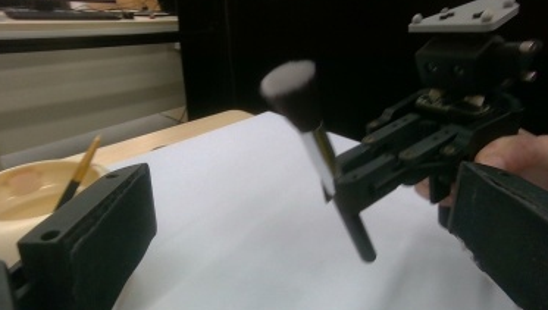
is the cream holder near <9, 199> closer than 600mm to the camera
1) Yes
2) No
Answer: 1
I'd like the distance from the camera to pixel <150, 228>.
1) 214mm
2) 83mm
3) 134mm
4) 343mm
Answer: 2
Is pixel <456, 157> less than 300mm out from the lens?
1) No
2) Yes
Answer: 2
Which one's further back, pixel <24, 75> or pixel <475, 276>?
1) pixel <475, 276>
2) pixel <24, 75>
Answer: 2
I want to know how far pixel <491, 178> is from the camera.
1) 16mm
2) 170mm
3) 36mm
4) 78mm
Answer: 4
How far does pixel <323, 30> lie from the point of view of this shot?
1) 540mm
2) 2541mm
3) 249mm
4) 1171mm
Answer: 4
Is the camera more than 2000mm away from pixel <22, 60>?
1) Yes
2) No
Answer: 2
